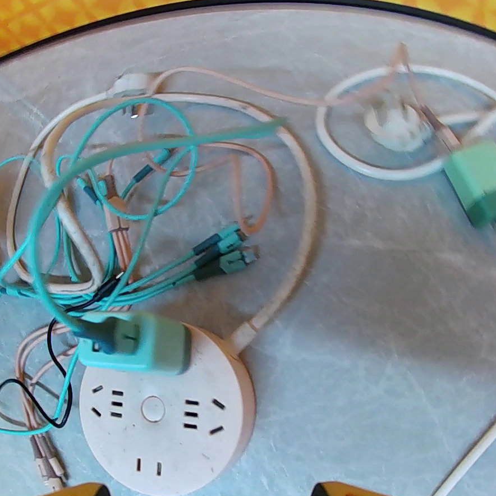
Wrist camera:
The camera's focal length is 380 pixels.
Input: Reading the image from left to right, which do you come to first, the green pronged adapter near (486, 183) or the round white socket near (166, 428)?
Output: the round white socket
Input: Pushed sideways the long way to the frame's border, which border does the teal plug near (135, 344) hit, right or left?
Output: right
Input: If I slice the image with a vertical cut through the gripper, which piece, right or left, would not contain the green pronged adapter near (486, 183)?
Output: left
